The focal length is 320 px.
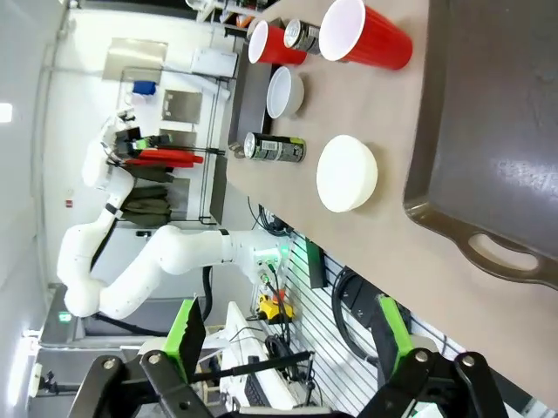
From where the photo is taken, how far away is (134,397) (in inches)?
3.20

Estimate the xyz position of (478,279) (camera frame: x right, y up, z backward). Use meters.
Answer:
(0.228, -0.068, -0.299)

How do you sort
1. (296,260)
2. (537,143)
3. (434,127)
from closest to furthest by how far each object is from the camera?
(537,143) < (434,127) < (296,260)

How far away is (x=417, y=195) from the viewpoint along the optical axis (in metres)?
0.37

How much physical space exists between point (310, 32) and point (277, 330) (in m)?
0.83

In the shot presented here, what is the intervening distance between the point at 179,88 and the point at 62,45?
167.6 centimetres

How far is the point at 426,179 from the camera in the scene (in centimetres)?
36.5

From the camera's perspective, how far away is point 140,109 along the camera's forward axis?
345.6cm

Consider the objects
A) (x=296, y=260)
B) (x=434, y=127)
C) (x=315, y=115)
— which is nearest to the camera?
(x=434, y=127)

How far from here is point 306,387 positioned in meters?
0.79

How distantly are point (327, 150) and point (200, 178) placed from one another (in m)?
3.71

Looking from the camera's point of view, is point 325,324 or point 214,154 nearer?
point 325,324

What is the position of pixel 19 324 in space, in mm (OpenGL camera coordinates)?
(-2862, -1193, -2618)

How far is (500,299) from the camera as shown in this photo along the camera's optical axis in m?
0.27

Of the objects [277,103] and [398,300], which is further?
[277,103]

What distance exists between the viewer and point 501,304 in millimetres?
268

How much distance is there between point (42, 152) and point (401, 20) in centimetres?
412.6

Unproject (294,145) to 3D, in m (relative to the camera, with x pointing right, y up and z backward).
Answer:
(0.041, 0.143, -0.611)

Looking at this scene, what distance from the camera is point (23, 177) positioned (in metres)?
2.78

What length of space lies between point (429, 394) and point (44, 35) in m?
4.20

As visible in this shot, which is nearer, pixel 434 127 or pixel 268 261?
pixel 434 127

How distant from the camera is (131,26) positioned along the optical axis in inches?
120.87

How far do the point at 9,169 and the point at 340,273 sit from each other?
3.44 m
